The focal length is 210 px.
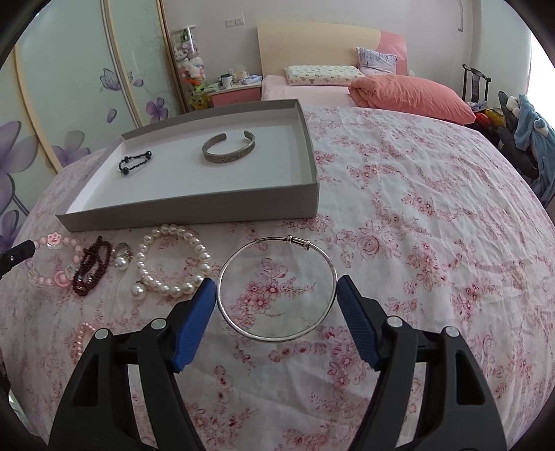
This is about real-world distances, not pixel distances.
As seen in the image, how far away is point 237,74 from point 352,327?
214.5cm

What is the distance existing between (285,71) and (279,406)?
6.803 ft

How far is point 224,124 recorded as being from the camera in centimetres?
29.7

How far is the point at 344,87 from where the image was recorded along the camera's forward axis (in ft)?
4.390

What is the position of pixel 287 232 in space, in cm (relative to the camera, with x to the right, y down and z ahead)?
(0.8, 0.6, 16.2)

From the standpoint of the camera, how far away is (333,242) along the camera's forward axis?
152 mm

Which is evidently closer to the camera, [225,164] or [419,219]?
[419,219]

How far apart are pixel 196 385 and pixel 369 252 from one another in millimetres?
145

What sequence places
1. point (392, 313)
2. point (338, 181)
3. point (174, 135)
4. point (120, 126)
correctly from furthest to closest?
point (120, 126), point (174, 135), point (338, 181), point (392, 313)

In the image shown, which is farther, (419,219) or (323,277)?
(419,219)

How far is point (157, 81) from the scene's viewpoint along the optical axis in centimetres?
133.3

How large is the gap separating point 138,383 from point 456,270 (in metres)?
0.245

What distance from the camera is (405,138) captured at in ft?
0.817

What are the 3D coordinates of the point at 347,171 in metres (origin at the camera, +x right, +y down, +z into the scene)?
(0.072, -0.055, 0.204)

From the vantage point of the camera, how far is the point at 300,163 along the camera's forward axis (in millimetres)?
214

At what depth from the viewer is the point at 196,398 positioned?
88 mm

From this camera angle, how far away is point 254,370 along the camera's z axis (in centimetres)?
10.1
